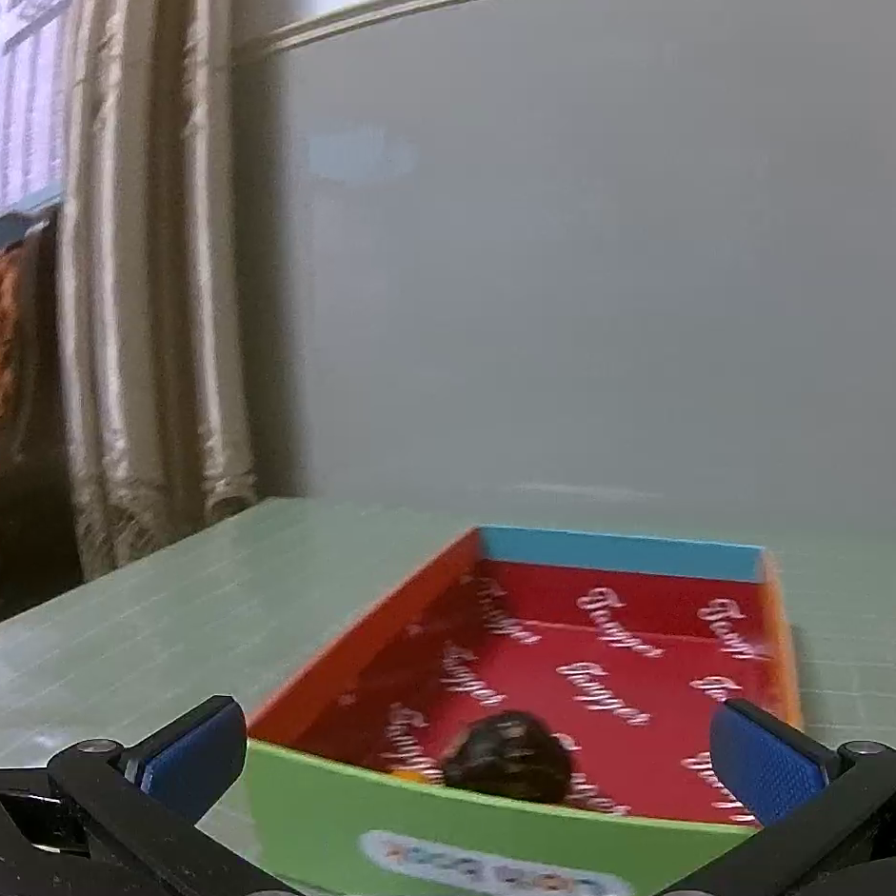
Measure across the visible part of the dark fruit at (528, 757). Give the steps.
True span ≈ 4.0 cm
Edges: (453, 745), (572, 764)
Apparent span = √((572 - 453)² + (764 - 745)²) = 121 px
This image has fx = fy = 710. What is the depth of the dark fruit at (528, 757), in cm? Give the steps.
Depth = focal length · true span / apparent span = 710 · 4.0 / 121 = 23.5 cm
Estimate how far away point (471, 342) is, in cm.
66.6
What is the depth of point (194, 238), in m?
0.662
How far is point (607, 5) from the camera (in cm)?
52.7
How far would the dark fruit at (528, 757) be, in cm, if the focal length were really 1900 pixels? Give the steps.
Depth = focal length · true span / apparent span = 1900 · 4.0 / 121 = 62.8 cm
